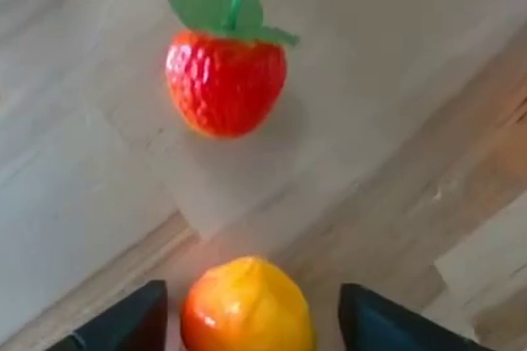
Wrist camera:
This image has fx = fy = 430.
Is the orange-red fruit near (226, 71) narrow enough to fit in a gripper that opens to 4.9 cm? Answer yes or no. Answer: Yes.
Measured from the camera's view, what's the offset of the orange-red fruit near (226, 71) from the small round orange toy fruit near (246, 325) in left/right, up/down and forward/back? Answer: 0.4 cm left, 5.2 cm up and 0.1 cm back.
